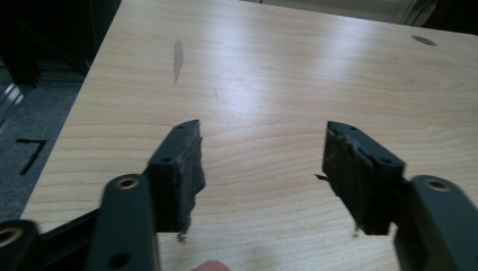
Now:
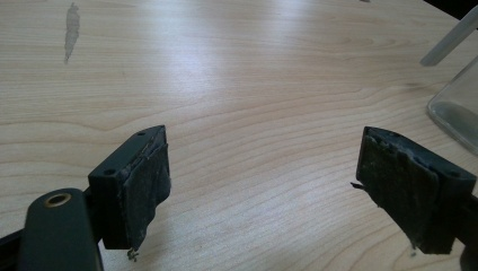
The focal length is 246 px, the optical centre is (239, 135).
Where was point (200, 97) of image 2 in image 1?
[275, 119]
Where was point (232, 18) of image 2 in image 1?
[302, 56]
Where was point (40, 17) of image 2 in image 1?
[157, 49]
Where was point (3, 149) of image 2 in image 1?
[138, 141]
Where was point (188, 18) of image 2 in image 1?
[265, 54]
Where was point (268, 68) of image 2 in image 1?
[334, 100]
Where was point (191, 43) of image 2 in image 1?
[267, 75]
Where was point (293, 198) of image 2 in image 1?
hidden
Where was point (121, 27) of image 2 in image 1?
[213, 59]
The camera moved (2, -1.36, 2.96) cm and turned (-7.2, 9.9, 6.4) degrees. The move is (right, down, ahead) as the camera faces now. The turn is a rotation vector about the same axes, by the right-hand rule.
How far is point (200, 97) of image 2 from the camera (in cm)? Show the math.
In image 1: (275, 119)
Lens distortion: small
With the camera's turn undone = (275, 119) rotated by (7.2, -9.9, -6.4) degrees = (229, 86)
Parallax in x = 229 − 200 = 29 px
Pixels from centre = 229 − 239 = -10 px
Depth = (focal length × move right − pixels from centre × move ahead) / parallax = (246 × 2 − (-10) × 2.96) / 29 = (492 − (-29.6)) / 29 = 521.6 / 29 = 18.0 cm
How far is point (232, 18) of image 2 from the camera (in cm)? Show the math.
In image 1: (302, 56)
Lens distortion: small
With the camera's turn undone = (302, 56) rotated by (7.2, -9.9, -6.4) degrees = (249, 18)
Parallax in x = 249 − 232 = 17 px
Pixels from centre = 249 − 239 = 10 px
Depth = (focal length × move right − pixels from centre × move ahead) / parallax = (246 × 2 − 10 × 2.96) / 17 = (492 − 29.6) / 17 = 462.4 / 17 = 27.2 cm
